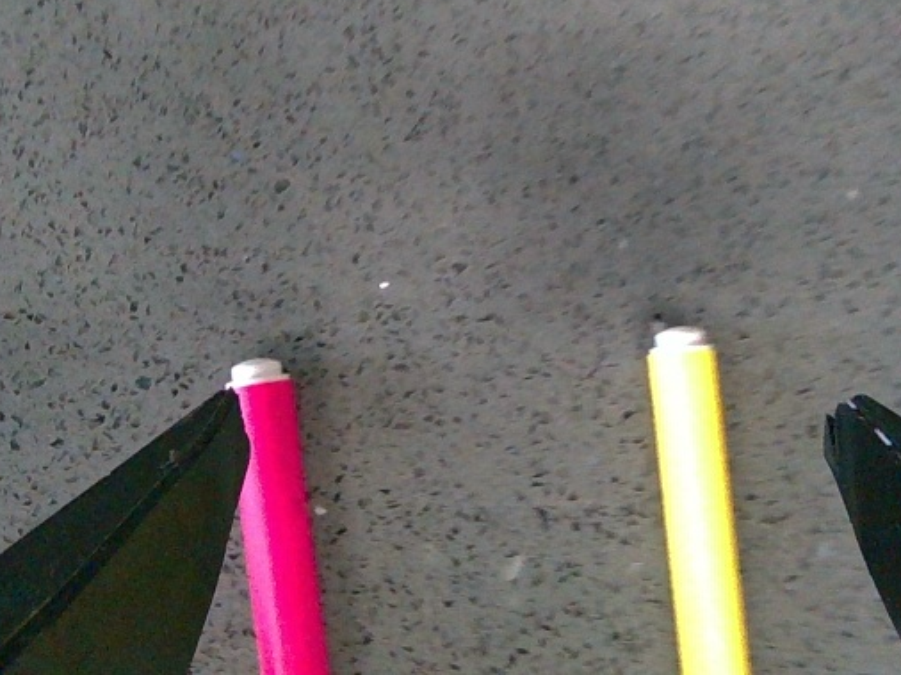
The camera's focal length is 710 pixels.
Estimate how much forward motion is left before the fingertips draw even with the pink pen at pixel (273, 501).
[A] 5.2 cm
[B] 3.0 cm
[B]
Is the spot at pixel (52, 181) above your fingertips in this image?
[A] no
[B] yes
[B]
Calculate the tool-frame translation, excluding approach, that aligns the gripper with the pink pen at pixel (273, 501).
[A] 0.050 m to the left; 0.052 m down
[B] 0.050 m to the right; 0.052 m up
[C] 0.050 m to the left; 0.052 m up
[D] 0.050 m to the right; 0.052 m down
[A]
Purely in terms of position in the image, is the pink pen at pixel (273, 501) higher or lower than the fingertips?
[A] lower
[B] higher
[A]
